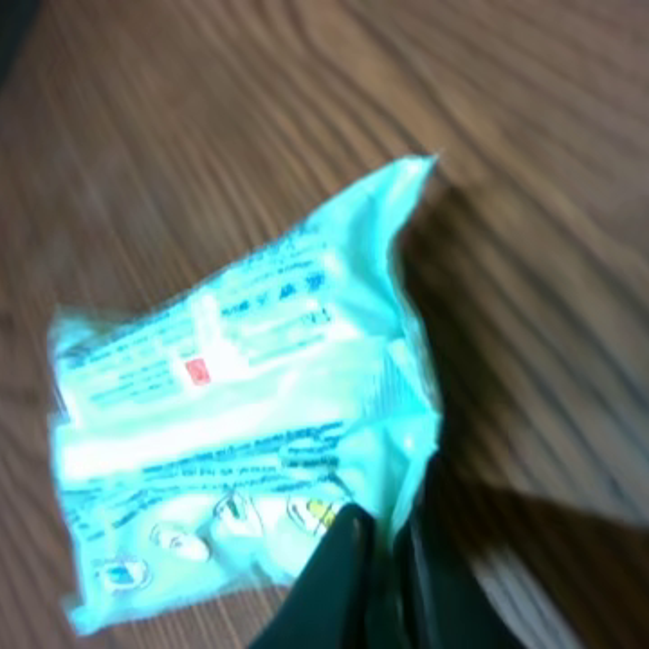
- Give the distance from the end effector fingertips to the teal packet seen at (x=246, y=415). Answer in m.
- The fingertips are 0.035 m from the teal packet seen at (x=246, y=415).
